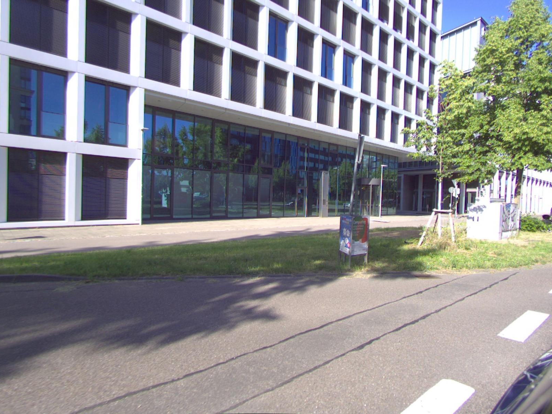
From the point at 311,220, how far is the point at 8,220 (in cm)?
1694

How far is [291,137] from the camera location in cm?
2888

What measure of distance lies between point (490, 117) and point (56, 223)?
21248 millimetres

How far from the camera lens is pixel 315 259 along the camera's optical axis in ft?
29.1

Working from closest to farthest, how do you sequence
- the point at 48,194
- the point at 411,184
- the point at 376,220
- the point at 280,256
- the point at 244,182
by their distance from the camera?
the point at 280,256
the point at 48,194
the point at 244,182
the point at 376,220
the point at 411,184

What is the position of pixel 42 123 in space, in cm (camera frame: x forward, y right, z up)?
(1405, -992, 341)

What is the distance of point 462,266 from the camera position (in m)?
8.11

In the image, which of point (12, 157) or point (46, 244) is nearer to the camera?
point (46, 244)

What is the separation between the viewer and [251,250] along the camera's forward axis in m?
10.2

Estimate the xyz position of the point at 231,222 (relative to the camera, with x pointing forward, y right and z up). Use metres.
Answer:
(20.28, -2.66, -0.88)

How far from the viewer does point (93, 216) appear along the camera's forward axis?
15452mm

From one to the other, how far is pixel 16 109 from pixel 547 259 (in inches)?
737

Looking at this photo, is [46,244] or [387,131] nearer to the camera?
[46,244]

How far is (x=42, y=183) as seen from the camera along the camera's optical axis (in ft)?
46.0

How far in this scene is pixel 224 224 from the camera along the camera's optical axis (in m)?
19.1

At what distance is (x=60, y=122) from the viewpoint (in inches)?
569

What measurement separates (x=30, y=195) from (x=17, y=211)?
76 centimetres

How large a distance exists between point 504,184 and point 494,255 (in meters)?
60.9

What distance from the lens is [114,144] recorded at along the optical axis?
16006mm

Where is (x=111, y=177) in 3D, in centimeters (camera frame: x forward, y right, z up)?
(1593, -785, 136)

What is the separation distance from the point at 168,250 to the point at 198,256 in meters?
1.43

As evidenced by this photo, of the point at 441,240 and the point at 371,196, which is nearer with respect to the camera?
the point at 441,240

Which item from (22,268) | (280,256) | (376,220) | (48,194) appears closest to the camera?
(22,268)
